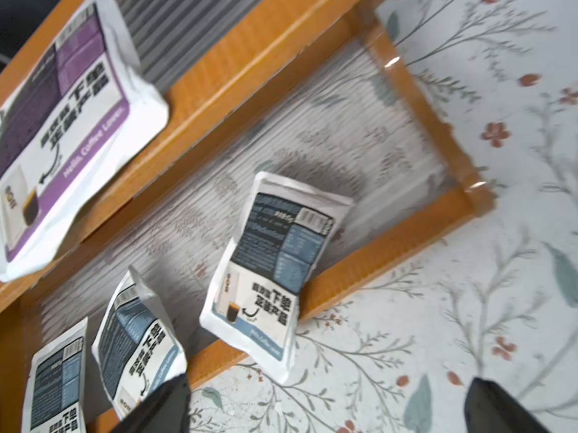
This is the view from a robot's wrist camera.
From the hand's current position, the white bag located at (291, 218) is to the left.
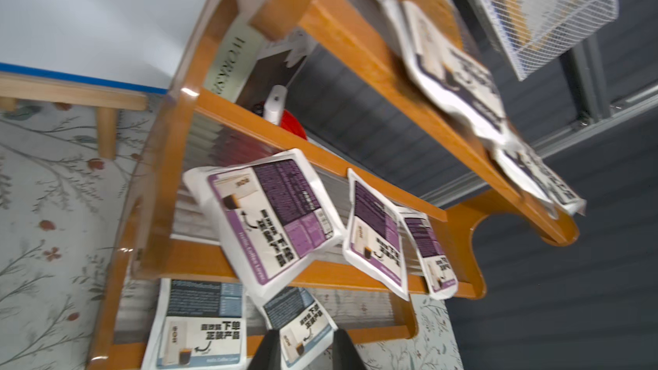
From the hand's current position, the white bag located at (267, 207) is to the left.
